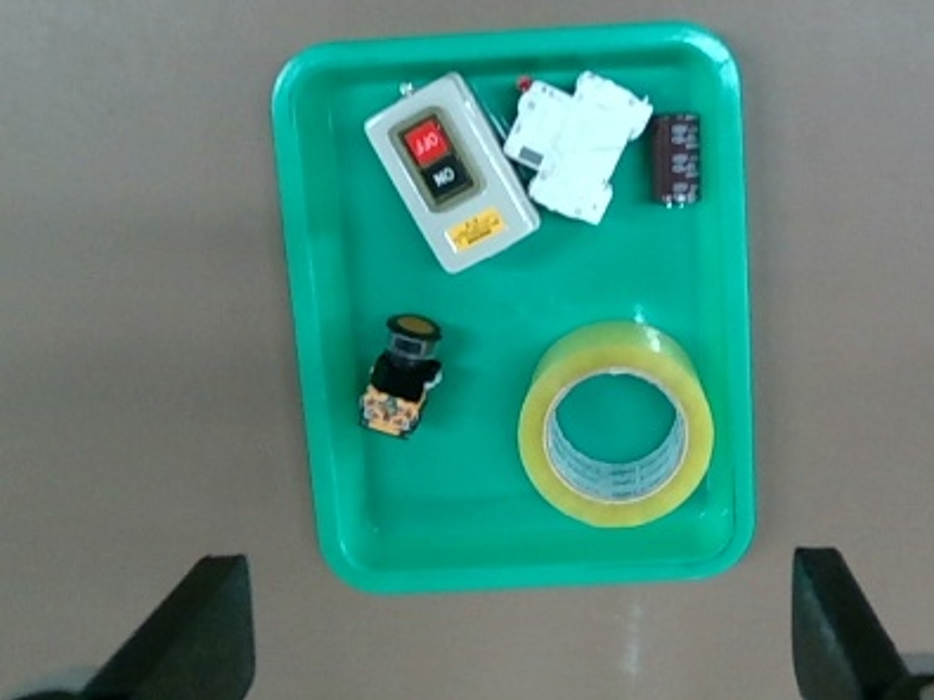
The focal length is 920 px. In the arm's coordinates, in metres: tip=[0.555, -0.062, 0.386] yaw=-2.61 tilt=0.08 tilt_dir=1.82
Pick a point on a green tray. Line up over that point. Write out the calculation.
Green tray: pixel (438, 509)
Where the gripper would land: (582, 218)
Gap right in the picture: about -0.095 m
Gap up in the picture: about -0.185 m
Picture right, in the arm's axes = (cos(yaw), sin(yaw)) = (cos(-2.61), sin(-2.61)) = (-0.862, -0.507)
Picture up, in the arm's axes = (-sin(yaw), cos(yaw)) = (0.507, -0.862)
Move = gap right * picture right + gap up * picture up = -0.095 * (-0.862, -0.507) + (-0.185) * (0.507, -0.862) = (-0.012, 0.208) m
New position = tip + move = (0.555, -0.062) + (-0.012, 0.208) = (0.543, 0.146) m
Length of the move = sqrt((-0.012)^2 + 0.208^2) = 0.208 m
Lined up to begin with (within 0.02 m)? 0.208 >= 0.02, so no
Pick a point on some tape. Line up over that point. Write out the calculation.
Tape: pixel (611, 495)
Where the gripper would land: (582, 218)
Gap right in the picture: about 0.014 m
Gap up in the picture: about -0.157 m
Picture right, in the arm's axes = (cos(yaw), sin(yaw)) = (cos(-2.61), sin(-2.61)) = (-0.862, -0.507)
Picture up, in the arm's axes = (-sin(yaw), cos(yaw)) = (0.507, -0.862)
Move = gap right * picture right + gap up * picture up = 0.014 * (-0.862, -0.507) + (-0.157) * (0.507, -0.862) = (-0.092, 0.128) m
New position = tip + move = (0.555, -0.062) + (-0.092, 0.128) = (0.463, 0.066) m
Length of the move = sqrt((-0.092)^2 + 0.128^2) = 0.158 m
Lined up to begin with (within 0.02 m)? 0.158 >= 0.02, so no
